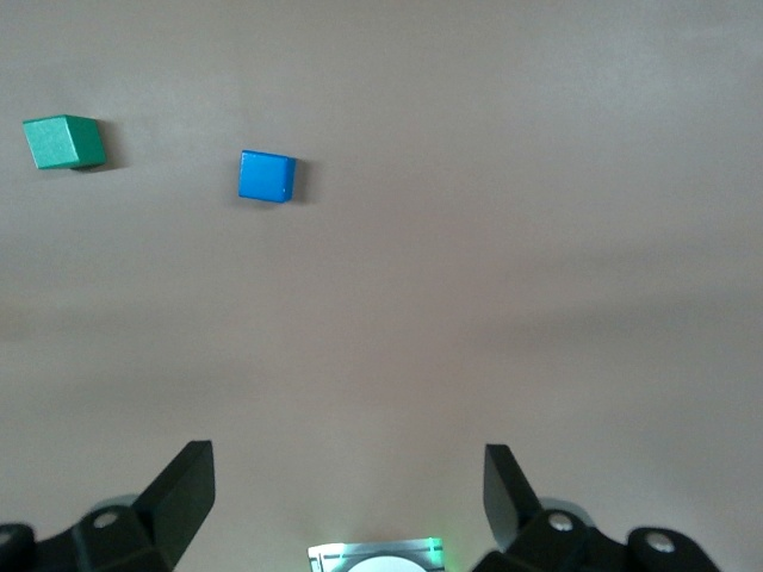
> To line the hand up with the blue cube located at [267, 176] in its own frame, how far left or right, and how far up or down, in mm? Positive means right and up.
-111, 139
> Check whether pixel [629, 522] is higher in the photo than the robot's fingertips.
no
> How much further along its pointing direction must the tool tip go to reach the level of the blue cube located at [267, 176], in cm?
34.7
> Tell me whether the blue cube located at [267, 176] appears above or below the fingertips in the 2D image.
above
